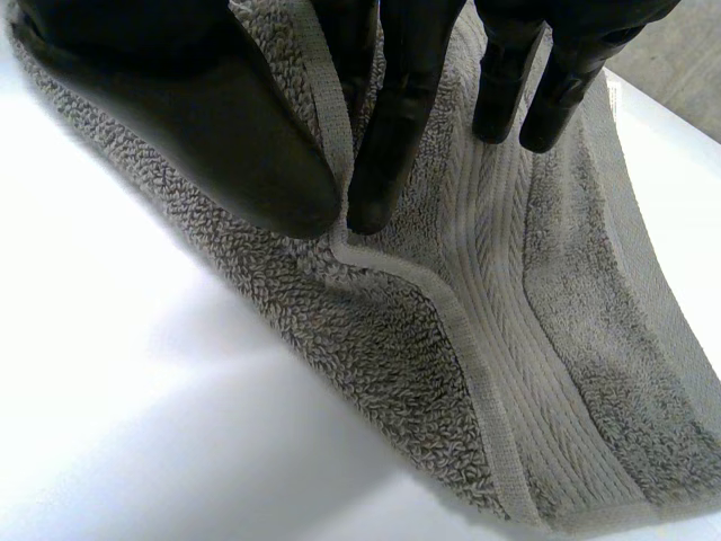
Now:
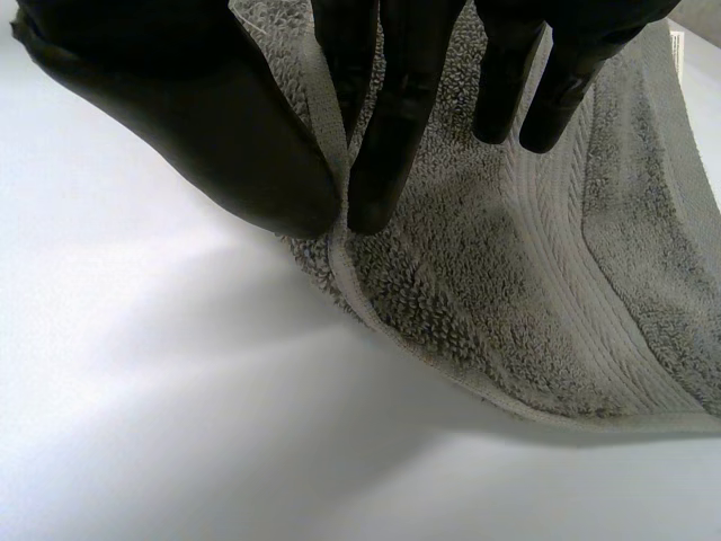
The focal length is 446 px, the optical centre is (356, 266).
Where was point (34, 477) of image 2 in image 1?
out of view
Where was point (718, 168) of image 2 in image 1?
[654, 212]
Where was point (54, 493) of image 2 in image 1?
out of view
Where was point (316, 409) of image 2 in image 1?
[230, 485]
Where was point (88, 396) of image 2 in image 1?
out of view
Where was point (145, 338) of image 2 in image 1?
[30, 403]
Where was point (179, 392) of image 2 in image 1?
[66, 470]
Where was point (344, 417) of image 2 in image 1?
[263, 493]
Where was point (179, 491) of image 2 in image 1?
out of view
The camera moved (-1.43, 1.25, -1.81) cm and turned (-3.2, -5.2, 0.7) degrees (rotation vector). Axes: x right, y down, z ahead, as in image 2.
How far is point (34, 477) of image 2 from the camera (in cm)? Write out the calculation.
Same point in image 1: out of view, so can't triangulate
Estimated depth ≈ 17.7 cm
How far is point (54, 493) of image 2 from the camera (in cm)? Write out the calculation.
Same point in image 1: out of view, so can't triangulate
Estimated depth ≈ 17.5 cm
